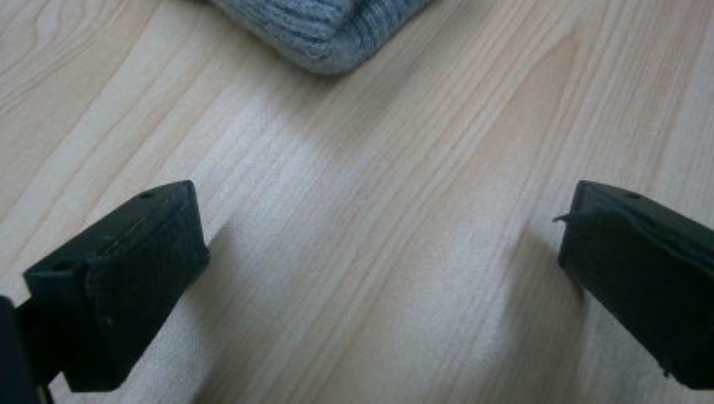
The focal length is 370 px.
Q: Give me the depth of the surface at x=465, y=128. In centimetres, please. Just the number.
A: 11.1
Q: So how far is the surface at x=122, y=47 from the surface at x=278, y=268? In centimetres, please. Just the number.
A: 9.5
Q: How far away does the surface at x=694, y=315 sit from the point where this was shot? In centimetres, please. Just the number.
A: 5.6
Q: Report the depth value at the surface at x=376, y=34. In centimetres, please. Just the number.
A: 11.4
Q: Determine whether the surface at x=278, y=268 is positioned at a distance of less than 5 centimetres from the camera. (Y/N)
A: N
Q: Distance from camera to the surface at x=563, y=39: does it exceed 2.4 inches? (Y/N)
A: Y
